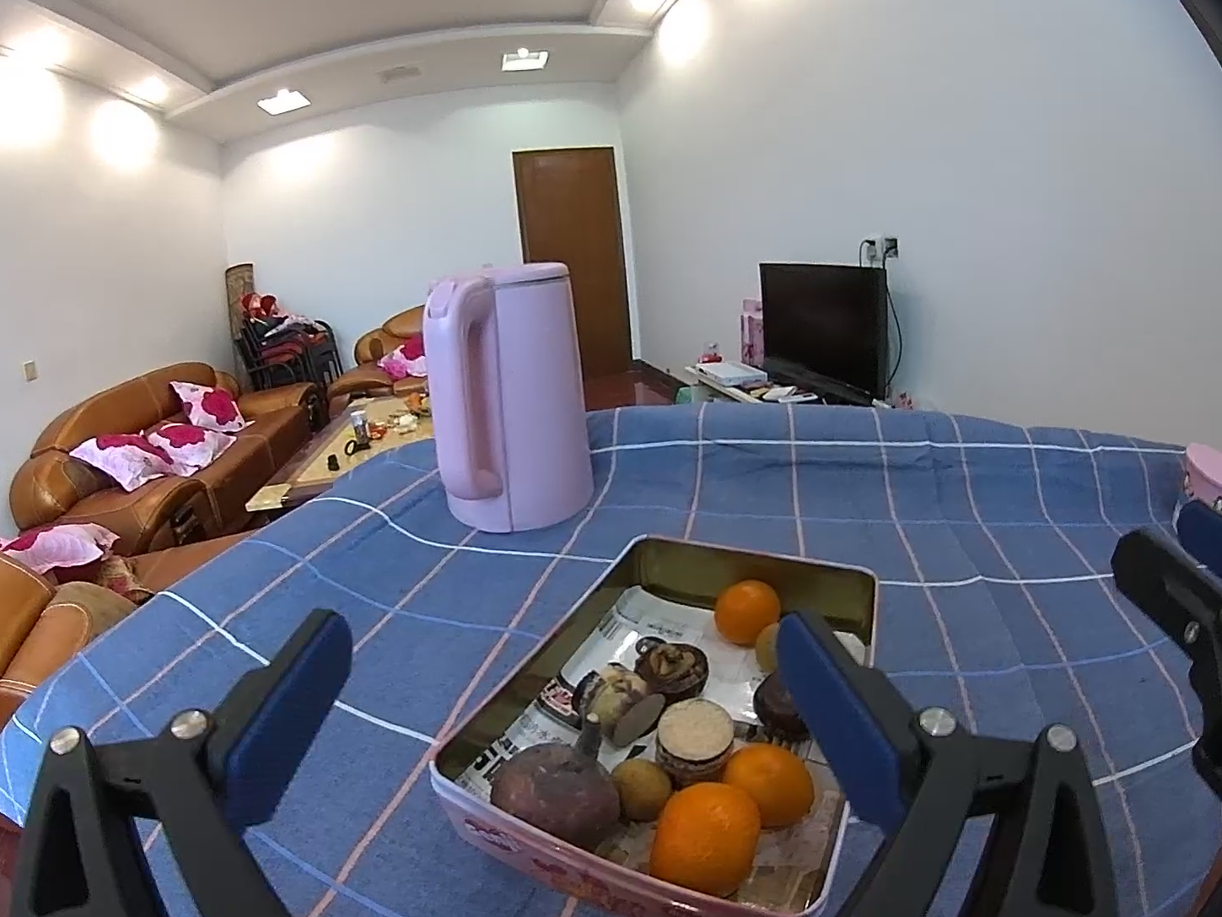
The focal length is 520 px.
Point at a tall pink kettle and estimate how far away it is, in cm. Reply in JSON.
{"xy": [508, 401], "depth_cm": 39.5}
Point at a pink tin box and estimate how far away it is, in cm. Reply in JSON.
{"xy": [620, 888], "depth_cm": 12.2}
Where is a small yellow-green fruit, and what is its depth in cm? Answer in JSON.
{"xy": [643, 786], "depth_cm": 17.3}
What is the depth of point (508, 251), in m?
4.022
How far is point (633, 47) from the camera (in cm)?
293.7
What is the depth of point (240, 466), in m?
2.032
